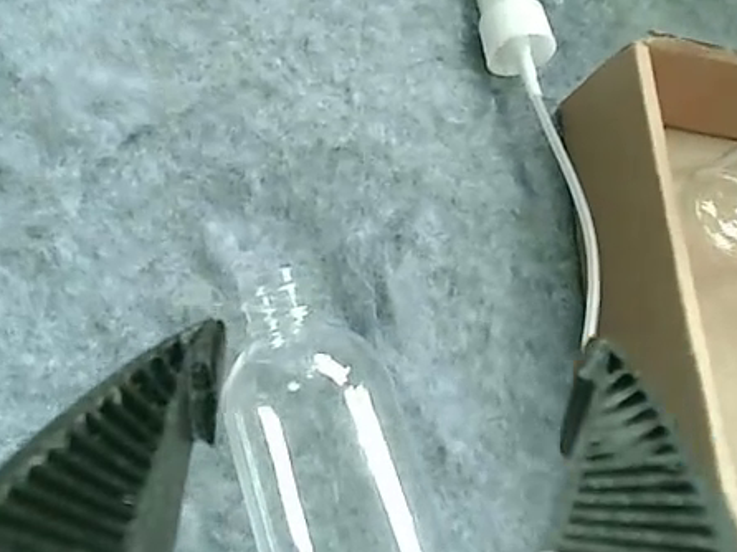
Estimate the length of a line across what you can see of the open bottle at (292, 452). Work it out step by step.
True size ≈ 4.7 cm
Edge pixels: (235, 468), (399, 423)
Size in the image = √((399 − 235)² + (468 − 423)²) = 170 px
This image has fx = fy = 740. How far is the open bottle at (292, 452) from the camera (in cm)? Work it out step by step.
Distance = focal length × true size ÷ size in the image = 740 × 4.7 ÷ 170 = 20.5 cm
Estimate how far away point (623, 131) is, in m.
0.226
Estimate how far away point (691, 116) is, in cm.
26.7
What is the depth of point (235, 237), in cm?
21.2
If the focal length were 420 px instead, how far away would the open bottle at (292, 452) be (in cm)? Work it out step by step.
Distance = focal length × true size ÷ size in the image = 420 × 4.7 ÷ 170 = 11.6 cm
